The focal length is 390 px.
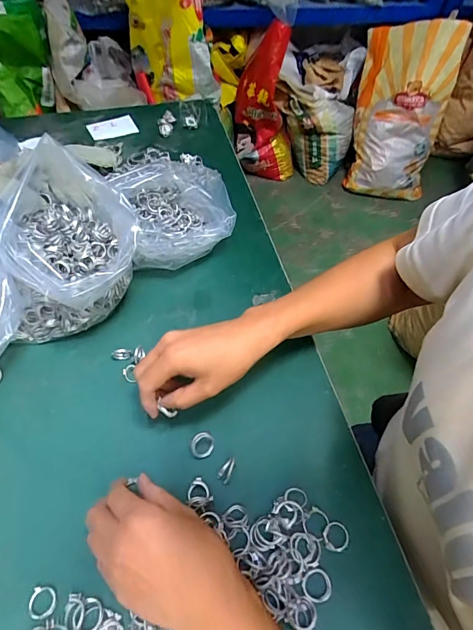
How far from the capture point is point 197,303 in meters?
0.458

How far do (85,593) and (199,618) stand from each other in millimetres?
121

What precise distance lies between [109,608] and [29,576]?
69 mm

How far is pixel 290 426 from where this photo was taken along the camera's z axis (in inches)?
15.15

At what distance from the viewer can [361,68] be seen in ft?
5.756

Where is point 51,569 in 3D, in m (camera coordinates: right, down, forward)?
(-0.147, 0.202, 0.306)

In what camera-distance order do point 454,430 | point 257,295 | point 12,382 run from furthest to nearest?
point 257,295 > point 12,382 > point 454,430

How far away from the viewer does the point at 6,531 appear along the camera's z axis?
316 mm

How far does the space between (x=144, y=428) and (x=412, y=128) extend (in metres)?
1.689

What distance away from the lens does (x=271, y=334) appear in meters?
0.341

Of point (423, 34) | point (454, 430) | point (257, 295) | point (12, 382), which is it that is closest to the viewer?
point (454, 430)

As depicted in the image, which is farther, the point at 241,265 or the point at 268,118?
the point at 268,118

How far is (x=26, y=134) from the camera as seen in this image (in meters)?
0.619

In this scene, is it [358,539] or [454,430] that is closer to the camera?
[454,430]

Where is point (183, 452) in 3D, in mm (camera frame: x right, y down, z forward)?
(-49, 129, 363)

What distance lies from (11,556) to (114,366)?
0.585ft

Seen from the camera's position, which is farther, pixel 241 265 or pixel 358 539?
pixel 241 265

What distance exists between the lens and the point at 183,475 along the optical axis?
0.348 m

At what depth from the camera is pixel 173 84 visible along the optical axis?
1.440 metres

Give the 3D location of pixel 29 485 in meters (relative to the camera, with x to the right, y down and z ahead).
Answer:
(-0.180, 0.148, 0.335)

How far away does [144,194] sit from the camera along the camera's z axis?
0.492 meters

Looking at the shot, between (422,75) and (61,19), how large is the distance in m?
1.302

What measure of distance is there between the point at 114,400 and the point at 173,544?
181 millimetres
